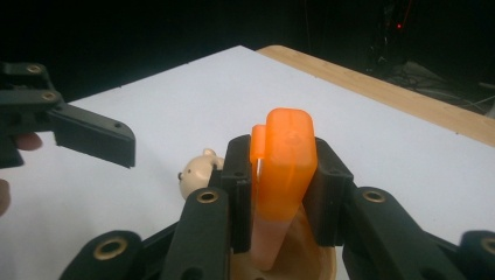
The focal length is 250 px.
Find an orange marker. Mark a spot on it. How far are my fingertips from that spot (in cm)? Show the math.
Where the fingertips would meet: at (267, 154), depth ≈ 11.2 cm
Orange marker: at (283, 139), depth ≈ 8.3 cm
Ahead = object depth − fingertip depth = 8.3 − 11.2 = -2.9 cm
Right of the fingertips ≈ 0.3 cm
Down from the fingertips ≈ -0.7 cm
Distance = √(ahead² + right² + down²) = √((-2.9)² + 0.3² + (-0.7)²) = 3.0 cm
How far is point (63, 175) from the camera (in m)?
0.263
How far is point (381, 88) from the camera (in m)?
0.409
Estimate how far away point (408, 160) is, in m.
0.258
